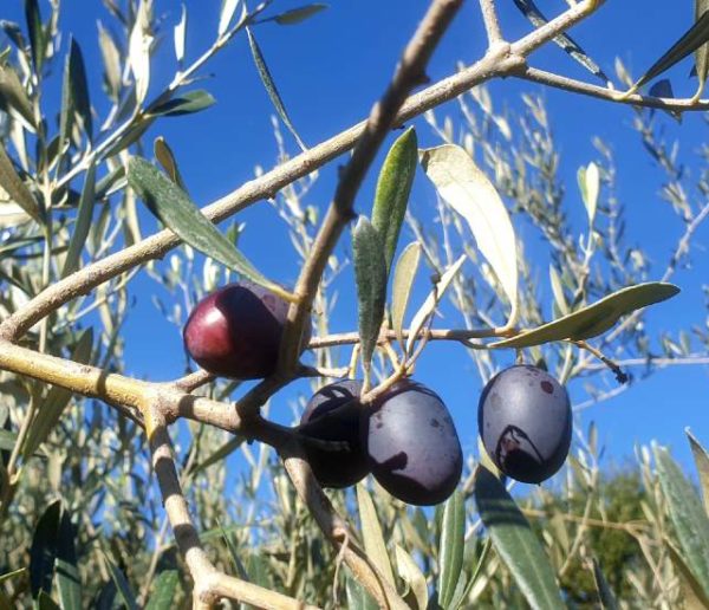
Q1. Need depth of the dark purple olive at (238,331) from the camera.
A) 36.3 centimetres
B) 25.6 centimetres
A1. B

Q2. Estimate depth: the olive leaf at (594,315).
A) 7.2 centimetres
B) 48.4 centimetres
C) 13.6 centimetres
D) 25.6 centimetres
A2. D

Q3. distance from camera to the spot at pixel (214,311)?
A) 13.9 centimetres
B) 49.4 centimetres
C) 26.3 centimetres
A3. C

